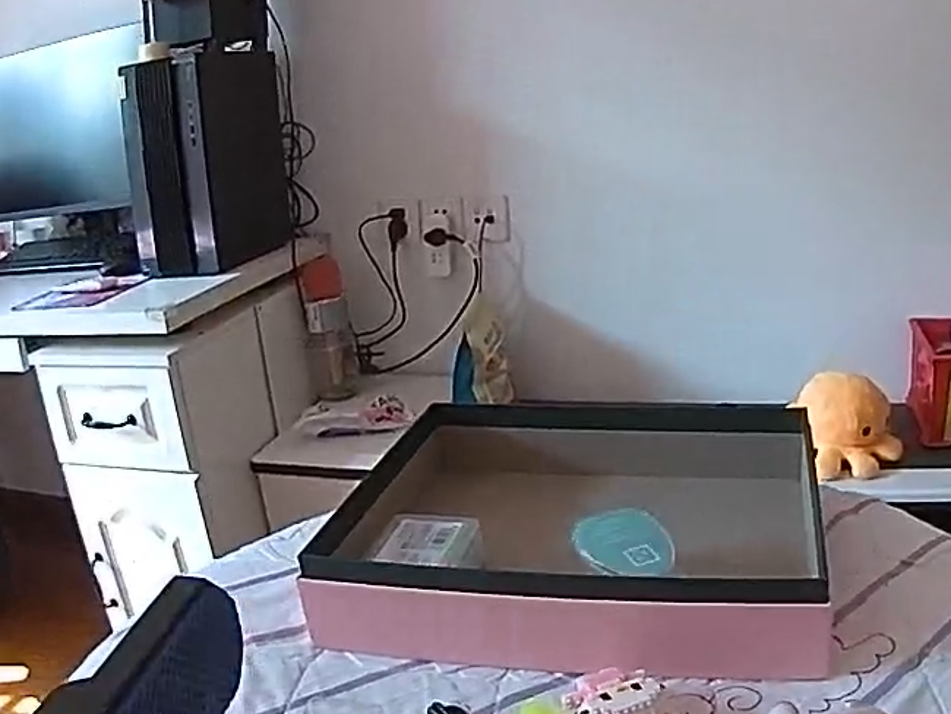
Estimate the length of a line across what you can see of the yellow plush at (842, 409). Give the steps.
Physical span ~ 17.5 cm
Edge pixels: (827, 370), (869, 478)
Span in the image = sqrt((869 - 827)**2 + (478 - 370)**2) = 116 px
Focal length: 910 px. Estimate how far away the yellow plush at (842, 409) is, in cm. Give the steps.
Depth = focal length * physical span / span in the image = 910 * 17.5 / 116 = 137.3 cm
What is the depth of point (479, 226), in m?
1.62
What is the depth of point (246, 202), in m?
1.45
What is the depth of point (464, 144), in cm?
158.2
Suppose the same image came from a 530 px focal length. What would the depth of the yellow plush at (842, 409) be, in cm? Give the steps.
Depth = focal length * physical span / span in the image = 530 * 17.5 / 116 = 80.0 cm
